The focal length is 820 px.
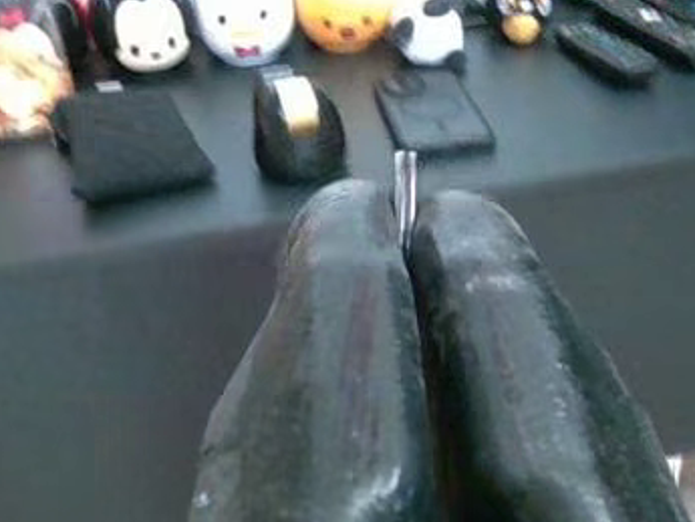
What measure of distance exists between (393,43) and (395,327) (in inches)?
30.52

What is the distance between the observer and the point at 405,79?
0.748 meters

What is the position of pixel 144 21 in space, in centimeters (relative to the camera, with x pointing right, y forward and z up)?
(-19.7, 77.8, 23.2)

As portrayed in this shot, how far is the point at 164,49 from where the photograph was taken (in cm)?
79.4

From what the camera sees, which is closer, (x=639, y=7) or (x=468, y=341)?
(x=468, y=341)

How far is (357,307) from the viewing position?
0.213ft

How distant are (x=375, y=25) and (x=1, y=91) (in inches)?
14.44

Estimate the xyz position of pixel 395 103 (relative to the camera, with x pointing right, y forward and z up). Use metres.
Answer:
(0.041, 0.701, 0.137)

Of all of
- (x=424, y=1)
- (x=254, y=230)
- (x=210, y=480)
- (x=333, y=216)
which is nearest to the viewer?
(x=210, y=480)

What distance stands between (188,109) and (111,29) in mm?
124

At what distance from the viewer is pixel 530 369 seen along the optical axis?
0.061 m

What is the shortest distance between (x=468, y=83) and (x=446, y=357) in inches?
28.18

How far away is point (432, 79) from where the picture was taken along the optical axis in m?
0.744

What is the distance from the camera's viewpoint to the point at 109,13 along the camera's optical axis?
781 millimetres

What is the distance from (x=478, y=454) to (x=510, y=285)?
0.016 m

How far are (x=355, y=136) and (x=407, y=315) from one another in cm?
62.2

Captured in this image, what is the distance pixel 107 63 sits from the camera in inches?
32.69

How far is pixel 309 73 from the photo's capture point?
31.70 inches

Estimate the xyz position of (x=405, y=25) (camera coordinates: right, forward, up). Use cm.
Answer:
(5.6, 78.7, 23.1)

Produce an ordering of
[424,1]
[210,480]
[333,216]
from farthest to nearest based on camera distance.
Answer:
[424,1] > [333,216] > [210,480]

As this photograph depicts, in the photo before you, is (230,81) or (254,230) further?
(230,81)

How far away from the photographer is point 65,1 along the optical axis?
809 millimetres

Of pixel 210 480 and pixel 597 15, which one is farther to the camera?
pixel 597 15
